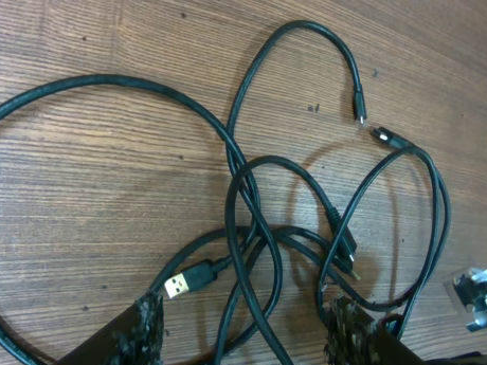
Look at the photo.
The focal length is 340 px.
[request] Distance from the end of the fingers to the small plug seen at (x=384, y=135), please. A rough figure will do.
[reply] ~0.25 m
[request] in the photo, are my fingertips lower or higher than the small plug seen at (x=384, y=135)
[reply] lower
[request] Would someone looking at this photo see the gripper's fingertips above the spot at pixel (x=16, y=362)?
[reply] yes
